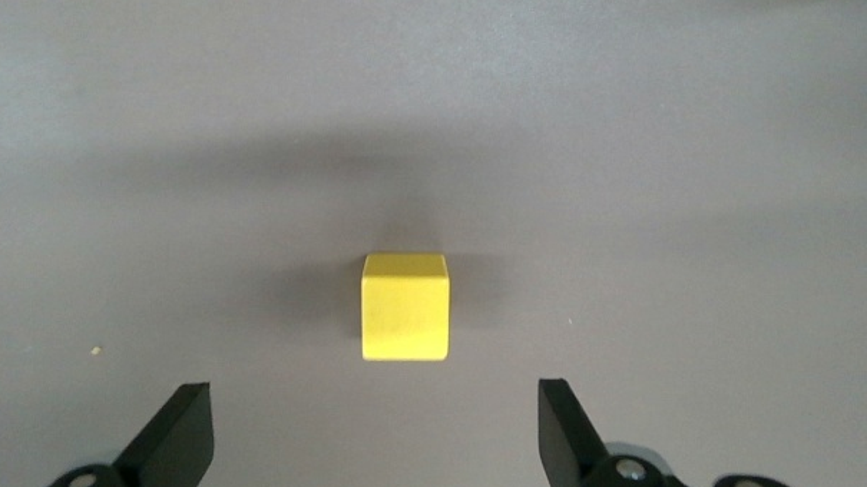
**Question:** How far left or right should I steer the arm to line up with the smooth yellow block?
**Answer:** Right by 7mm.

**Question:** The smooth yellow block: still ahead of the fingertips after they advance 300mm in the direction they face? Reply YES or NO.
**Answer:** NO.

